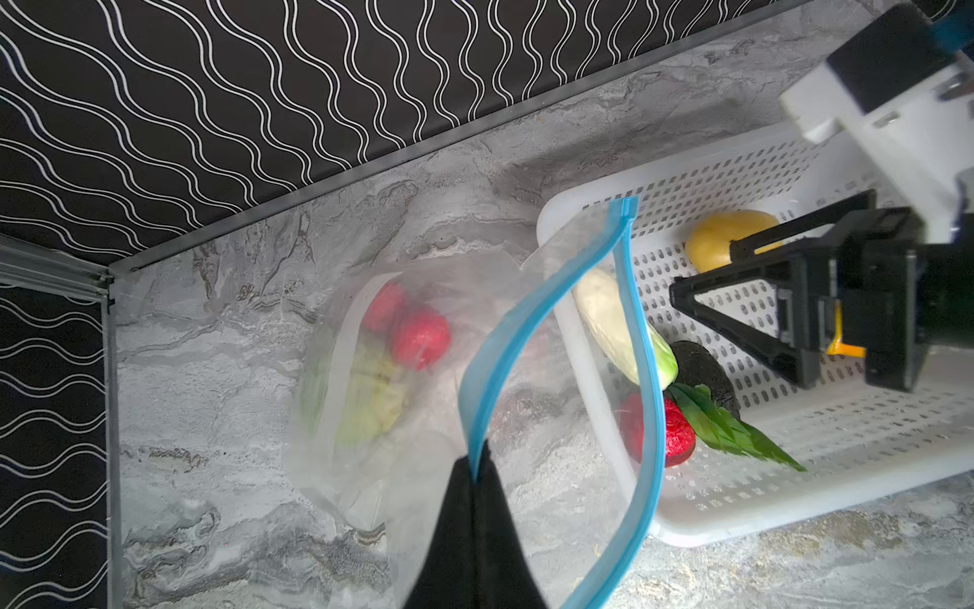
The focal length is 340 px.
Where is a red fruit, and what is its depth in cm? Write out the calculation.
Position in the image: (421, 333)
Edges: (397, 361), (442, 316)
Size in pixels = sqrt((442 - 397)**2 + (361 - 316)**2) = 64 px
True size ~ 6.8 cm
Depth = focal length * true size / size in pixels = 340 * 6.8 / 64 = 36.1 cm
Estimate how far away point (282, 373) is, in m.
0.392
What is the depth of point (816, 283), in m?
0.155
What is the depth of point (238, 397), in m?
0.389
